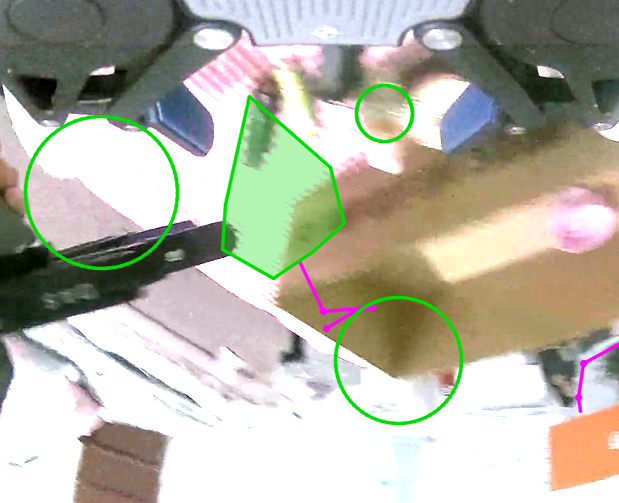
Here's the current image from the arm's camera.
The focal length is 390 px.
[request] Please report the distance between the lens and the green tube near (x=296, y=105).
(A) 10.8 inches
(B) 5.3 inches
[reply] A
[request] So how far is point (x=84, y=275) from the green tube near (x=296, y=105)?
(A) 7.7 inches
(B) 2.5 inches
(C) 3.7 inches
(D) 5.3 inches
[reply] A
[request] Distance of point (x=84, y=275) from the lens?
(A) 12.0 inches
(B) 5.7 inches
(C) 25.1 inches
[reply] B
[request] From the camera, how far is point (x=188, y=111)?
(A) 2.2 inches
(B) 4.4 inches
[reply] B
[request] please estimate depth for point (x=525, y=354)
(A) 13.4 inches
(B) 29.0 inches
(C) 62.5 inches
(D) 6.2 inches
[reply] C
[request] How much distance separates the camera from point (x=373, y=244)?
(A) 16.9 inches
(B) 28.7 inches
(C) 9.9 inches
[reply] C
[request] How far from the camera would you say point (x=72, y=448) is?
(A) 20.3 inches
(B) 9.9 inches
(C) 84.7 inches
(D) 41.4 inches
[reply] C
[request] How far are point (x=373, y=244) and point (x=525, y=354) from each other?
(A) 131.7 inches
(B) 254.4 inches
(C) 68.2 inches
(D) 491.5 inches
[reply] C
